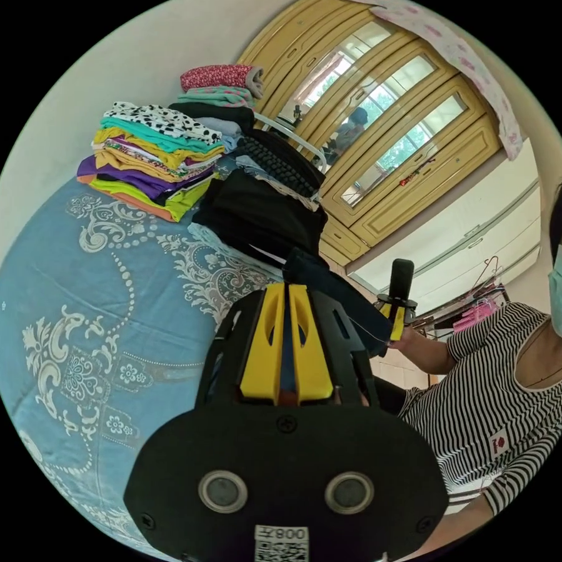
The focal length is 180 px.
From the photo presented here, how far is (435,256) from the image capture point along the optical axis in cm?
186.5

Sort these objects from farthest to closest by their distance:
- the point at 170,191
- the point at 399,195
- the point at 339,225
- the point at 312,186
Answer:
the point at 339,225 > the point at 399,195 > the point at 312,186 > the point at 170,191

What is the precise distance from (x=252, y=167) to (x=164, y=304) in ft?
3.118

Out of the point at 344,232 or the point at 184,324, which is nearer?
the point at 184,324

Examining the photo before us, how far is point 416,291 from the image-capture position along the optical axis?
2.516 metres

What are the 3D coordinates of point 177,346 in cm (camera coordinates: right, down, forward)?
(-30.3, 18.3, 43.7)

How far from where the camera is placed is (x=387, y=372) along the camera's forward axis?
2.037 meters

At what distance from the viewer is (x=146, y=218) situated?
547 mm

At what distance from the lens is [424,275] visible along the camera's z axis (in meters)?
2.169

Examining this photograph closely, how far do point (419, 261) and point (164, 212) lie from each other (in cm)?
279.9

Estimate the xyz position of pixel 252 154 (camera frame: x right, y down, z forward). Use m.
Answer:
(-0.174, -0.761, 0.902)

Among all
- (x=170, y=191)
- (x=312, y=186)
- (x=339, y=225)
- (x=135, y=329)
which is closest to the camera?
(x=135, y=329)

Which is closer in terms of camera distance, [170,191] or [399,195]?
[170,191]

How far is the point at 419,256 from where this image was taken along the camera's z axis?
194.3cm

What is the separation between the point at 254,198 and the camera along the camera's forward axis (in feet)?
2.125

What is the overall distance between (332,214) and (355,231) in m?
0.405

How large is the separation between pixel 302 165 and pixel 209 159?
0.530m

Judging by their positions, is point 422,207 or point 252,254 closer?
point 252,254

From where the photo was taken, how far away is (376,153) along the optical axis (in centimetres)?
126.1

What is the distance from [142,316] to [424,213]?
2572 mm

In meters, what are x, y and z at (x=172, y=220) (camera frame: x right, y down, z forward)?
(-0.425, -0.238, 0.593)

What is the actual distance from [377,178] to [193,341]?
208.5 centimetres

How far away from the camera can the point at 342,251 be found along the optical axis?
236.1cm
